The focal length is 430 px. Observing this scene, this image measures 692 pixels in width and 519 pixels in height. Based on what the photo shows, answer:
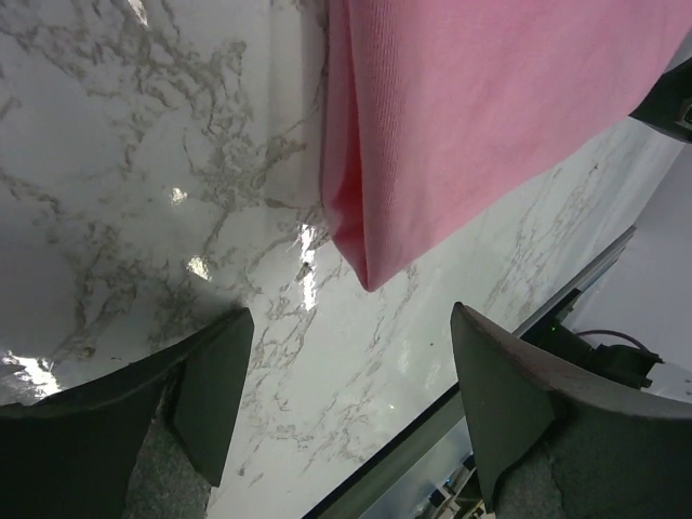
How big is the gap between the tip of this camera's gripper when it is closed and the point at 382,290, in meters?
0.065

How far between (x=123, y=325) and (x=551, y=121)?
0.600 feet

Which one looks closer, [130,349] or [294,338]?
[130,349]

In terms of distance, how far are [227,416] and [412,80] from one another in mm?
106

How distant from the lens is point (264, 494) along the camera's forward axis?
264mm

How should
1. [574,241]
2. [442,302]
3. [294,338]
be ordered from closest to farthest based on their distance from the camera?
[294,338], [442,302], [574,241]

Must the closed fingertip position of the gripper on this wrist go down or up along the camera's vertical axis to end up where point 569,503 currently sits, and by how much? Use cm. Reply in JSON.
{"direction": "down", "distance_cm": 2.3}

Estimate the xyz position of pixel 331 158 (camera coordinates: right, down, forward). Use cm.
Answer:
(-0.6, -3.1, 12.9)

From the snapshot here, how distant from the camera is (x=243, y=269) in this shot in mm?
138

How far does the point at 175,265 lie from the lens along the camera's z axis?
0.118 m

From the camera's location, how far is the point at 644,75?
225 millimetres

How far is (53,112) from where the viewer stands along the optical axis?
0.079 metres

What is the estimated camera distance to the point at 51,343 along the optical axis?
106 millimetres

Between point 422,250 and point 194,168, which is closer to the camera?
point 194,168

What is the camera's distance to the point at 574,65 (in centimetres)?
17.0

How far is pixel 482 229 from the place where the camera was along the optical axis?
0.256m

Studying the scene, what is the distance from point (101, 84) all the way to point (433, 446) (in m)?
0.556

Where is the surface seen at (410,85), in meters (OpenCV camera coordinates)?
(0.015, -0.045, 0.109)

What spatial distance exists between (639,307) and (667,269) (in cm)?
9.6

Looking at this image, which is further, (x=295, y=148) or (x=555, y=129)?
(x=555, y=129)

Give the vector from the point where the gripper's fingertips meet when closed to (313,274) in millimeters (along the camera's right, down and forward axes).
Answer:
(-14, -14, 16)

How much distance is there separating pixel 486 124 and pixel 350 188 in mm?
58

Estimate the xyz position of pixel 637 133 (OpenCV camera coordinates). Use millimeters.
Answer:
(255, -114, 376)

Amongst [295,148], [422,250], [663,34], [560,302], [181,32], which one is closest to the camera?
[181,32]

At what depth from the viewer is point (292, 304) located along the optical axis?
167 mm

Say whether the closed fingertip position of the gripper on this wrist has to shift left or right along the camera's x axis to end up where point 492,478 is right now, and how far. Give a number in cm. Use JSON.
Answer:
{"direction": "right", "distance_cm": 3.7}

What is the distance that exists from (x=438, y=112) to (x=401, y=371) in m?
0.217
